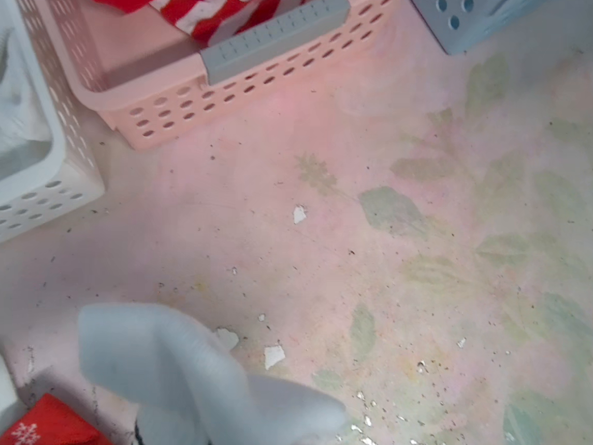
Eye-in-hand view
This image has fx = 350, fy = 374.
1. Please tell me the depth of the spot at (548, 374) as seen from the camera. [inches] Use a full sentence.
The z-distance from the camera to the spot at (548, 374) is 10.5 in.
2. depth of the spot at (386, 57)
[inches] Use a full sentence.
Along the camera's viewing axis, the spot at (386, 57) is 11.1 in out.
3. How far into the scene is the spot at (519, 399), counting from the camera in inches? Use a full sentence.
Seen from the camera, the spot at (519, 399) lies at a depth of 10.2 in.
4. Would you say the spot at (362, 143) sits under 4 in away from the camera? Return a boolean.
false
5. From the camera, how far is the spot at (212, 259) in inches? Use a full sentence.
The spot at (212, 259) has a depth from the camera of 9.3 in.
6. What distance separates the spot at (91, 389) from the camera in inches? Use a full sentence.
From the lens, the spot at (91, 389) is about 8.3 in away.
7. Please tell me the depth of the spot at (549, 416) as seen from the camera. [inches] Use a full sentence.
Along the camera's viewing axis, the spot at (549, 416) is 10.3 in out.
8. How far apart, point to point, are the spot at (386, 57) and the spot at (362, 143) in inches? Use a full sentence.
A straight line from the spot at (386, 57) to the spot at (362, 143) would be 2.6 in long.
